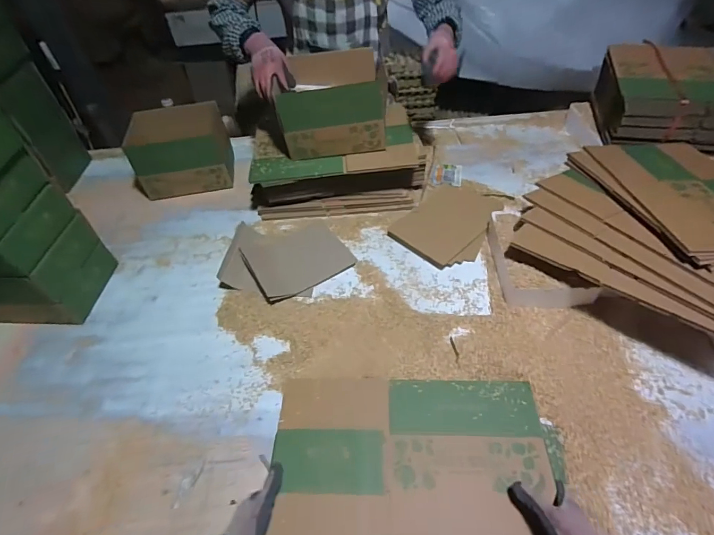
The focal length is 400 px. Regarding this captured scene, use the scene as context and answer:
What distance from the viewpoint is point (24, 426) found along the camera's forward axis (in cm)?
77.0

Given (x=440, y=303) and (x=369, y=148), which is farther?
(x=369, y=148)

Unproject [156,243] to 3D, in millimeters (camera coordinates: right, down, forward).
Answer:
(-528, -62, 1066)

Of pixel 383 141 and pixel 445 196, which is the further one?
pixel 445 196

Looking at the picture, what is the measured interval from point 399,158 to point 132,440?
32.75 inches

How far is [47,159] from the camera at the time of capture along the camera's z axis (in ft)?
3.747

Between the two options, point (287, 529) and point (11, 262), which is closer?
point (287, 529)

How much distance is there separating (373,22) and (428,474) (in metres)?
1.068

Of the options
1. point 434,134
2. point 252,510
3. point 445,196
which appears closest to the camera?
point 252,510

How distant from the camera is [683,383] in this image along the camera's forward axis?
760mm

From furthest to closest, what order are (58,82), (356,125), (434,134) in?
(58,82), (434,134), (356,125)

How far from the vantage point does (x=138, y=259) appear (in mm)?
1029

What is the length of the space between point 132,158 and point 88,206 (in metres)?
0.261

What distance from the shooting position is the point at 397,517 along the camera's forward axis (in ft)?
1.920

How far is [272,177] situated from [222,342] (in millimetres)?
418

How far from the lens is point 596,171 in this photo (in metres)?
0.963

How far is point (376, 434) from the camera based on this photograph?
2.119ft

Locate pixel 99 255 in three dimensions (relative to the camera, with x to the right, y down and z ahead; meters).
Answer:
(-0.609, -0.028, 0.956)

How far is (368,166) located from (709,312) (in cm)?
73.0

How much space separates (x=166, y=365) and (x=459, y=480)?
620 mm

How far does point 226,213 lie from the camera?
3.708 feet

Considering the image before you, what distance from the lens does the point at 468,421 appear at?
26.57 inches

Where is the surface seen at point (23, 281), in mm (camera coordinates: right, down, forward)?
(-654, 27, 792)
